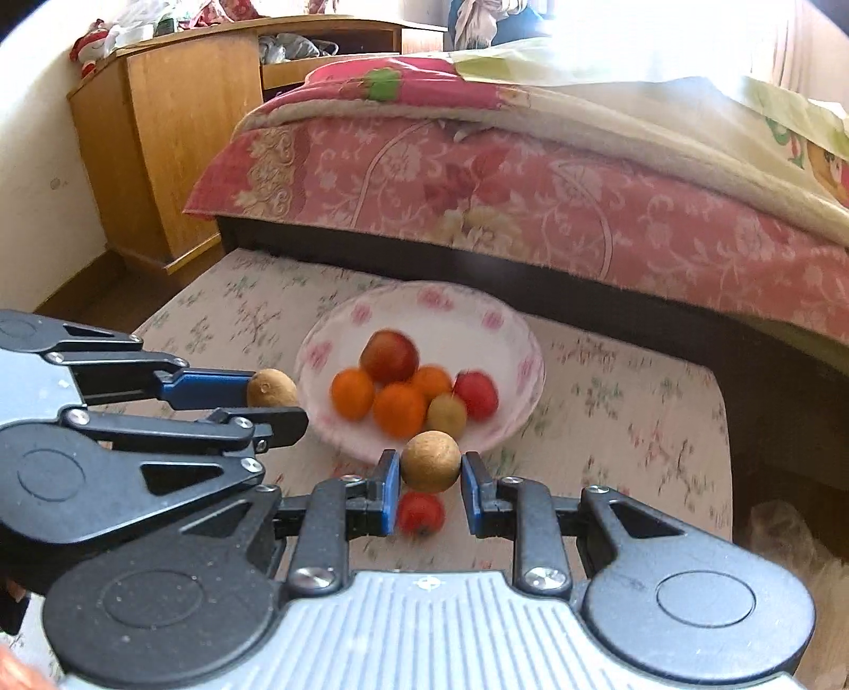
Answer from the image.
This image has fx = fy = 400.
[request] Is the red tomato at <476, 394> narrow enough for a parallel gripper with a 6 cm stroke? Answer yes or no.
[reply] yes
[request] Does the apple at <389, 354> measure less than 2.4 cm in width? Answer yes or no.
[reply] no
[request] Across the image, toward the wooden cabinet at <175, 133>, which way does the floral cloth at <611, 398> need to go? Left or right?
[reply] left
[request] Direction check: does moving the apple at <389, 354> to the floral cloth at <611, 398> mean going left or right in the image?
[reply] right
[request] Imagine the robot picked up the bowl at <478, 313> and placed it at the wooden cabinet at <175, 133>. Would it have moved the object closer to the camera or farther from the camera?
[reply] farther
